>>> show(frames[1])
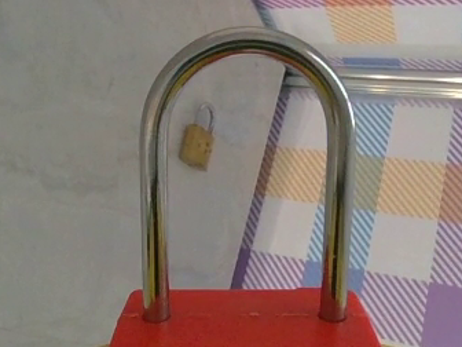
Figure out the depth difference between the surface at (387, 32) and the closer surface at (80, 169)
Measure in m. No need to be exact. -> 0.31 m
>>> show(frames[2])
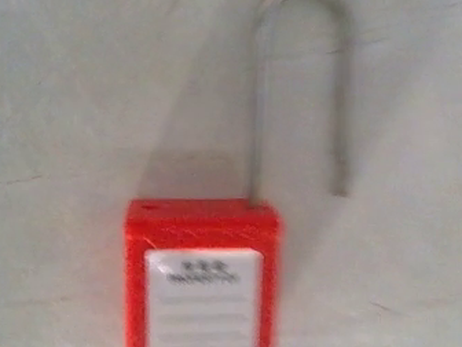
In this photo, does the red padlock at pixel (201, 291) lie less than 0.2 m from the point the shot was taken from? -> yes
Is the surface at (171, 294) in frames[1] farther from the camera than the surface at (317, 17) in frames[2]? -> no
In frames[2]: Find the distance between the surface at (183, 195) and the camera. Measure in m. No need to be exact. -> 0.15 m
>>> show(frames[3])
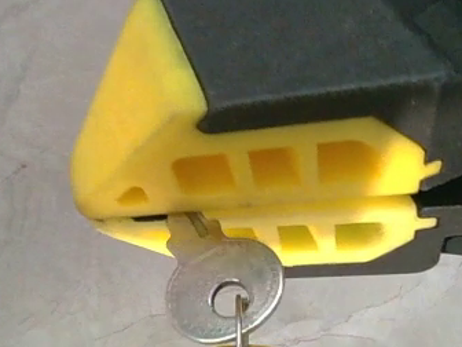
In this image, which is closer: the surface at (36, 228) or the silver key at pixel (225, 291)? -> the silver key at pixel (225, 291)
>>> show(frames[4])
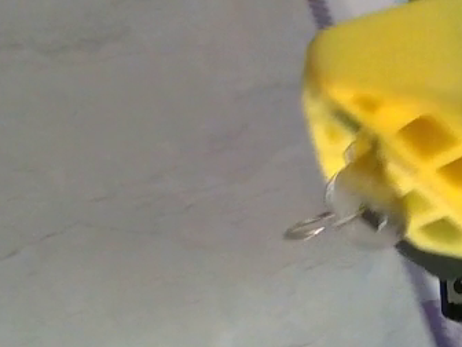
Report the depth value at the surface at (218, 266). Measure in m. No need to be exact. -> 0.41 m
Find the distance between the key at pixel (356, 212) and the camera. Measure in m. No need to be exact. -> 0.12 m
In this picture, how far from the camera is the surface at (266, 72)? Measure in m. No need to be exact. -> 0.55 m
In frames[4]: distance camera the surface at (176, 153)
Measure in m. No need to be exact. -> 0.42 m
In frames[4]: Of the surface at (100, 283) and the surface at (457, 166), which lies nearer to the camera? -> the surface at (457, 166)
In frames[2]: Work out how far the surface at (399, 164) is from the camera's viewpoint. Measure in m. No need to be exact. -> 0.15 m
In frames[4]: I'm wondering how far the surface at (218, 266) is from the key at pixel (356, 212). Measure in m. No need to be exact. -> 0.29 m
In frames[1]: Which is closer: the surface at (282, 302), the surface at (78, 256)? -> the surface at (282, 302)
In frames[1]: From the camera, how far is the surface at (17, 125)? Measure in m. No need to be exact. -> 0.37 m
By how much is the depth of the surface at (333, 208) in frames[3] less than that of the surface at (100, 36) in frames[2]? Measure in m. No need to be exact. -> 0.04 m
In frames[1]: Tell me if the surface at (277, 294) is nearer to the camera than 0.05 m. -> no
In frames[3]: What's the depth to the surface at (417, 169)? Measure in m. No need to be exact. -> 0.08 m
